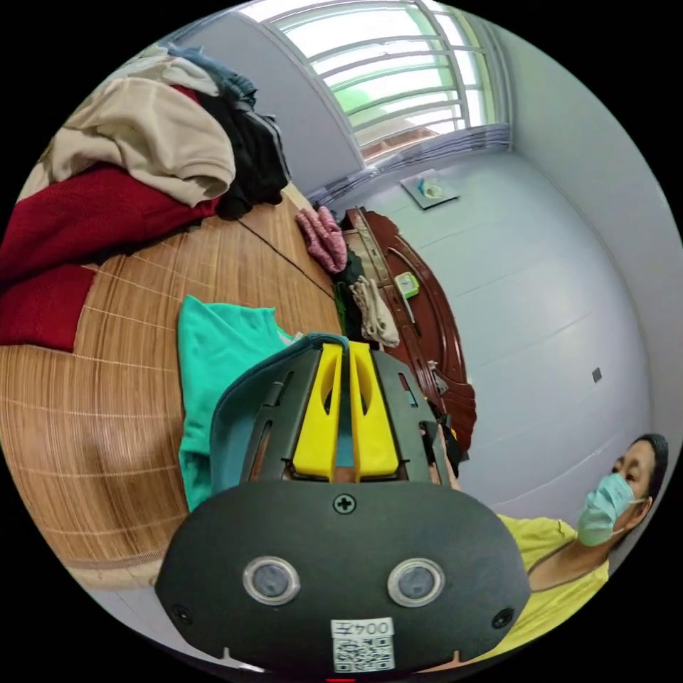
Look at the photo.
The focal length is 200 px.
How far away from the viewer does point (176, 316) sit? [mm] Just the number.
264
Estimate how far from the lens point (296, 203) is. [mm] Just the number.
1062
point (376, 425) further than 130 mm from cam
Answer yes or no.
no
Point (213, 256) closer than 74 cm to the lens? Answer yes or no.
yes
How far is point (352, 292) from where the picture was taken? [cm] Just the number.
100.6
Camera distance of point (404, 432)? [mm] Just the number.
71
